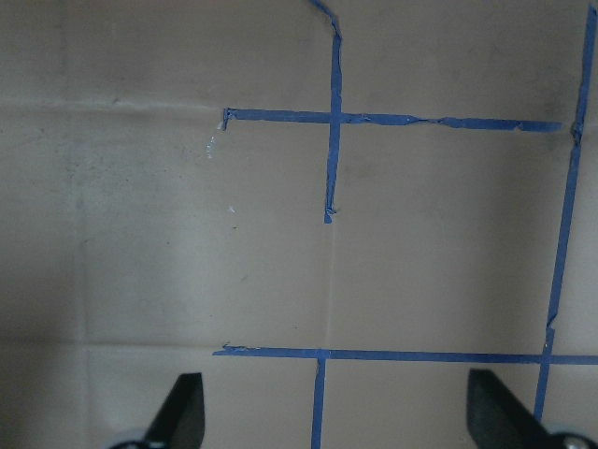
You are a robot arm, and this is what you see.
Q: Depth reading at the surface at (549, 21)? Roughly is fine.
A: about 406 millimetres
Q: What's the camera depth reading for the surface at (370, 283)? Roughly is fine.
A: about 445 millimetres
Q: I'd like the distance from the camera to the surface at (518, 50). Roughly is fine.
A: about 410 millimetres
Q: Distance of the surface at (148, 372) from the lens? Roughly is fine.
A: about 457 millimetres
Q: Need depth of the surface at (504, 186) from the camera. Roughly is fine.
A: about 432 millimetres
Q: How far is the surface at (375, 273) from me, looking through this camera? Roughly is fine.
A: about 444 millimetres
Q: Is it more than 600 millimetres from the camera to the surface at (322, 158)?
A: no
